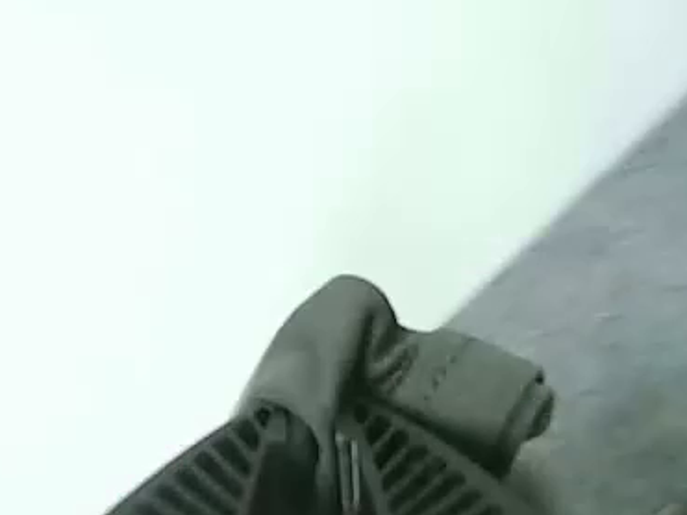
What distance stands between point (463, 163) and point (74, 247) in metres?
0.23

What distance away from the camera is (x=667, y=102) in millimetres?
491

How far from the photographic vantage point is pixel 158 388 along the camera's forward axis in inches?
20.01

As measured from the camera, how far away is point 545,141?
0.51m

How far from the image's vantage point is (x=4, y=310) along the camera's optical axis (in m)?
0.45

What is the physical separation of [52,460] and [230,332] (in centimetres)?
12.7

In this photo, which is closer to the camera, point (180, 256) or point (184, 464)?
point (184, 464)

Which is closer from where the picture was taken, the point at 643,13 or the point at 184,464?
the point at 184,464

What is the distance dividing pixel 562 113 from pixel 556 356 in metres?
0.17

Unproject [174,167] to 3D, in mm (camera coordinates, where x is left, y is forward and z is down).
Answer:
(90, 453, -48)

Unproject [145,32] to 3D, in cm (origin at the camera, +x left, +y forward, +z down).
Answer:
(9.3, 39.8, -10.5)

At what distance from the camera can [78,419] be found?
0.50m

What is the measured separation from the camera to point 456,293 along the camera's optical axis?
0.47m

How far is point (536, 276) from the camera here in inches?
17.87

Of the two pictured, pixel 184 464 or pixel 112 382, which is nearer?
pixel 184 464

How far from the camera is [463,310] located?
0.46 metres

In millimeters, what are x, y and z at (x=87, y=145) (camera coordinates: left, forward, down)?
(125, 417, -55)

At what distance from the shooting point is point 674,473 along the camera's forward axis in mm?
374

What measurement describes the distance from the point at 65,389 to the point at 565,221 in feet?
0.98

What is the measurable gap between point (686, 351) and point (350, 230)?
0.21 m

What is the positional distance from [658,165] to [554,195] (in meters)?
0.06
